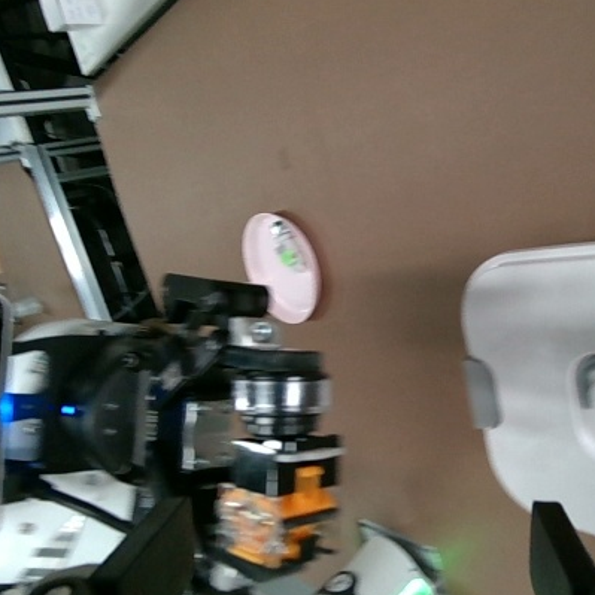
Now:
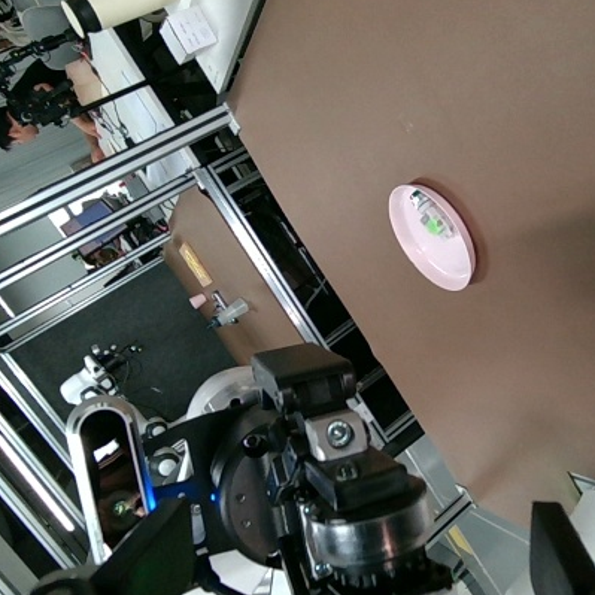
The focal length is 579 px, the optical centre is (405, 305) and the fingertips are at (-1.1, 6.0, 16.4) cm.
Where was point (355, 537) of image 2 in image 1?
[281, 393]
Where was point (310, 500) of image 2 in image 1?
[237, 369]
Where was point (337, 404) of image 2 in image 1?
[259, 313]
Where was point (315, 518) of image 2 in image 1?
[244, 377]
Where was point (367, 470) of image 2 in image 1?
[289, 350]
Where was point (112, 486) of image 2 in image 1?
out of view
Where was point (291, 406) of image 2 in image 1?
[217, 307]
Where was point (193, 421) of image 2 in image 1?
[54, 338]
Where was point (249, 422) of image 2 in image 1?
[124, 346]
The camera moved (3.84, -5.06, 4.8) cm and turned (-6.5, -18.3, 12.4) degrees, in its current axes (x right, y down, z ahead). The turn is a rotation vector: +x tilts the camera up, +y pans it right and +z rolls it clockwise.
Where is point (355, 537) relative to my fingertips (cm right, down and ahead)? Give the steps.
Same point in image 1: (281, 393)
Lens distortion: small
With the camera's turn undone = (281, 393) rotated by (6.5, 18.3, -12.4) degrees = (481, 330)
Shift in y = 330 − 537 = -207 px
Pixels from centre = 330 − 305 = 25 px
Depth = (focal length × move down − pixels from centre × move ahead) ÷ shift = (579 × (-5.06) − 25 × 4.8) ÷ (-207) = (-2929.74 − 120) ÷ (-207) = -3049.74 ÷ (-207) = 14.7 cm
Right of the camera = (x − centre x) × depth ÷ focal length = (355 − 405) × 14.7 ÷ 579 = -1.3 cm
Down from the camera = (y − centre y) × depth ÷ focal length = (537 − 305) × 14.7 ÷ 579 = 5.9 cm
Offset = (right, down, depth) − fingertips = (-1.3, 5.9, 14.7) − (-1.1, 6.0, 16.4) = (-0.2, -0.1, -1.7) cm
Between the fingers? yes
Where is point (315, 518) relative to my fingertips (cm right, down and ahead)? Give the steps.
Same point in image 1: (244, 377)
Lens distortion: small
With the camera's turn undone = (244, 377) rotated by (6.5, 18.3, -12.4) degrees = (444, 322)
Shift in y = 322 − 518 = -196 px
Pixels from centre = 322 − 305 = 17 px
Depth = (focal length × move down − pixels from centre × move ahead) ÷ shift = (579 × (-5.06) − 17 × 4.8) ÷ (-196) = (-2929.74 − 81.6) ÷ (-196) = -3011.34 ÷ (-196) = 15.4 cm
Right of the camera = (x − centre x) × depth ÷ focal length = (315 − 405) × 15.4 ÷ 579 = -2.4 cm
Down from the camera = (y − centre y) × depth ÷ focal length = (518 − 305) × 15.4 ÷ 579 = 5.7 cm
Offset = (right, down, depth) − fingertips = (-2.4, 5.7, 15.4) − (-1.1, 6.0, 16.4) = (-1.3, -0.3, -1.0) cm
Between the fingers? yes
